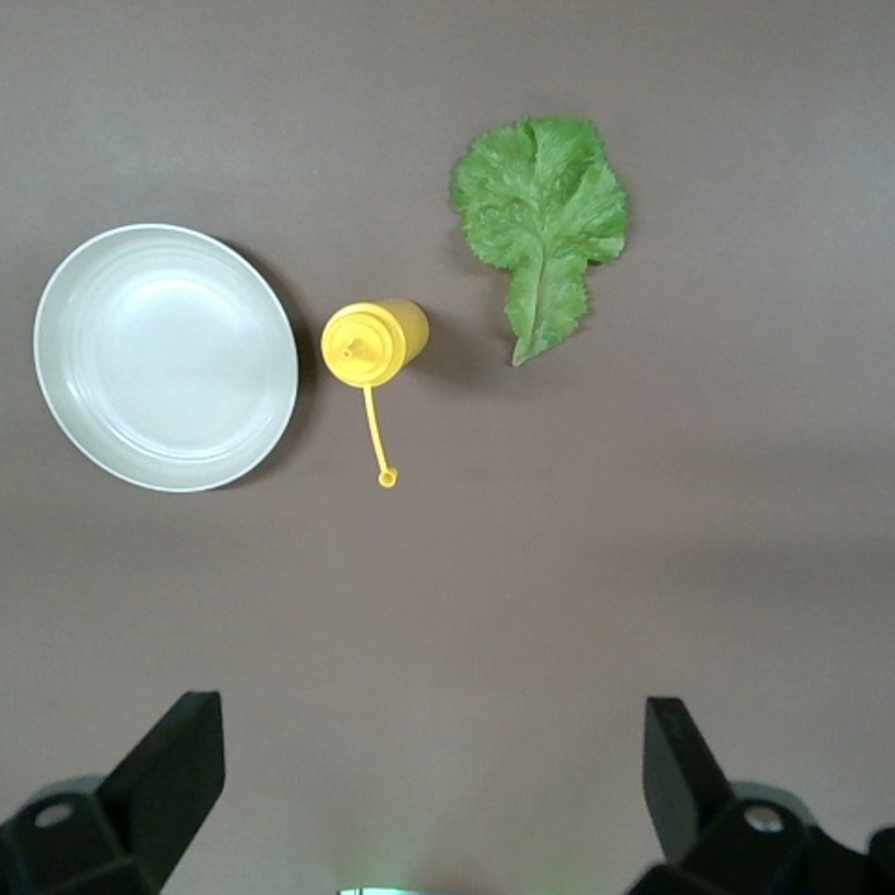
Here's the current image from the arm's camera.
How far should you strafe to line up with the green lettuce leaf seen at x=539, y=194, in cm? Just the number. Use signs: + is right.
5.0
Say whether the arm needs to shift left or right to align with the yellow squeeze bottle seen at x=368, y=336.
left
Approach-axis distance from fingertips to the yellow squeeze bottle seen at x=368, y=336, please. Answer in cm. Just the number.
23.9
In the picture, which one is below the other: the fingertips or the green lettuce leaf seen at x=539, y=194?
the fingertips
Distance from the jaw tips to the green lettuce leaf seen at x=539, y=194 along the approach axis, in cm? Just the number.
35.9
